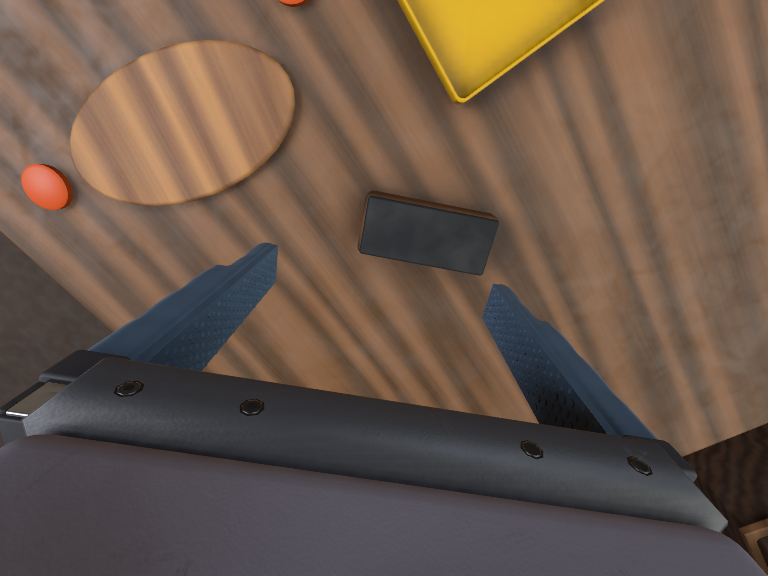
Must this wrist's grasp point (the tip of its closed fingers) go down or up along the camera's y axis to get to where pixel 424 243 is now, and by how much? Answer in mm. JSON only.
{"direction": "up", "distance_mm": 39}

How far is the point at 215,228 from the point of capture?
359 millimetres

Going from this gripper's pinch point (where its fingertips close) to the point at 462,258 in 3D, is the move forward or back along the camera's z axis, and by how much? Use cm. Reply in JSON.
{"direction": "forward", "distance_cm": 12.3}

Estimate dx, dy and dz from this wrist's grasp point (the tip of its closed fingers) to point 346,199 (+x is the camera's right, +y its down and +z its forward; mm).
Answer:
(-38, -86, 137)

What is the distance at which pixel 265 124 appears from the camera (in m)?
0.313

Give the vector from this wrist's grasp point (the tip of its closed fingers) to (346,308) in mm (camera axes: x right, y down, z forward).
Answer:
(-43, 27, 184)

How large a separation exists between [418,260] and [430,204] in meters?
0.054

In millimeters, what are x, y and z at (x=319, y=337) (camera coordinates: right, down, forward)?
(-76, 59, 407)

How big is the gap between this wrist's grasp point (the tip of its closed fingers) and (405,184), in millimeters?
165

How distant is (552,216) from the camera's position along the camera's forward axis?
0.348m

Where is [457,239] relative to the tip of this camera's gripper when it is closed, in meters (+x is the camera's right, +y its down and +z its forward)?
(0.069, -0.043, 0.116)

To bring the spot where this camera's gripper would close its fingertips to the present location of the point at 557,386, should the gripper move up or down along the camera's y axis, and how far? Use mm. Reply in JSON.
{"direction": "down", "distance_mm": 39}

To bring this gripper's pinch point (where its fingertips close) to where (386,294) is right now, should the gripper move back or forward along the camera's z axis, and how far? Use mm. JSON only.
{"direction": "forward", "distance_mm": 176}

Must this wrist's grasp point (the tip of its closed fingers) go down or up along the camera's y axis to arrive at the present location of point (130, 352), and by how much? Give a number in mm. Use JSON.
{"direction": "down", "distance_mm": 21}

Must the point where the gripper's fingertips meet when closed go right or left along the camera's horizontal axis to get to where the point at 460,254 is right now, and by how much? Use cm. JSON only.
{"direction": "right", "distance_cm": 7.4}

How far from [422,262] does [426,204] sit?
0.055 metres

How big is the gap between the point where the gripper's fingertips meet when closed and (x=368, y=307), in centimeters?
18.5

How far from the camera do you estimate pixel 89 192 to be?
34.7cm

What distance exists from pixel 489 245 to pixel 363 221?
12.2cm

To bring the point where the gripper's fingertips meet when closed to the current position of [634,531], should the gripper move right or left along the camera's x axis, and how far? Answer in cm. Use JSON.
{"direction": "right", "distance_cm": 4.2}
